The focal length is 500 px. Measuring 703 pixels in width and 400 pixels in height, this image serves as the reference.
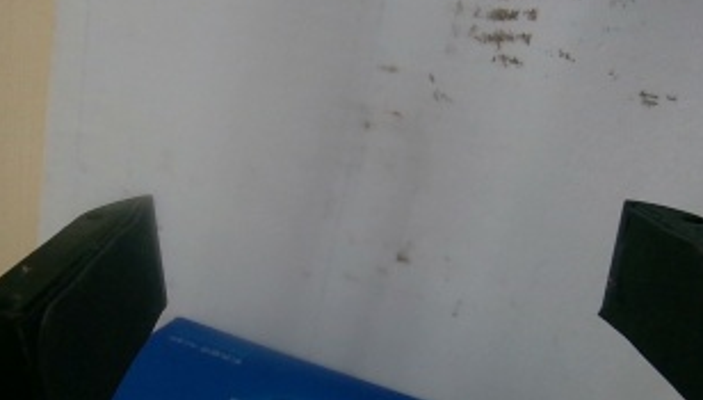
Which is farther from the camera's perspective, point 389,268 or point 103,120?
point 103,120

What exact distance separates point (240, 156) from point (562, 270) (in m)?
0.188

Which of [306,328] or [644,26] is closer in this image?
[644,26]

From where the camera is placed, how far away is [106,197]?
1.037 ft

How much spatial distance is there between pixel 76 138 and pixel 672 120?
33.9 cm

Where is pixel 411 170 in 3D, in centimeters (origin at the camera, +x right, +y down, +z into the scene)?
(3.2, -1.6, 27.0)

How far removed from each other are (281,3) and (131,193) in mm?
151

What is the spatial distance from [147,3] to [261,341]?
21.5 cm

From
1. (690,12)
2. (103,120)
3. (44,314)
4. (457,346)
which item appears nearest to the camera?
(44,314)

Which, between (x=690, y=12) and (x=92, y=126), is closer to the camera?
(x=690, y=12)

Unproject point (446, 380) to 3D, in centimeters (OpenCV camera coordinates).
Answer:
(5.4, 10.4, 28.6)

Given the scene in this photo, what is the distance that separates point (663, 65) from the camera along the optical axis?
0.776ft

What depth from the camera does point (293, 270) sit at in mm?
295

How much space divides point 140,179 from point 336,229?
0.428ft

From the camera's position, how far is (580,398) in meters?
0.271

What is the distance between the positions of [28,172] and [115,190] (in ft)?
0.281

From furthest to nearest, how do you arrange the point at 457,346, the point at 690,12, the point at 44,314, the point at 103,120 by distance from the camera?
the point at 103,120 > the point at 457,346 > the point at 690,12 > the point at 44,314

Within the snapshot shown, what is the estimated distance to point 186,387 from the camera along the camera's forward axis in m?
0.248

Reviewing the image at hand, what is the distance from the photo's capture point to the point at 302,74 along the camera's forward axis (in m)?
0.274

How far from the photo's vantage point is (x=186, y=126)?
0.967 ft

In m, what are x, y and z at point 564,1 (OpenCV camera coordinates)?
(0.102, -0.095, 0.241)

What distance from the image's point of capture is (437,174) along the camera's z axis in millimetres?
267

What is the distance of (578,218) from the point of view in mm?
256
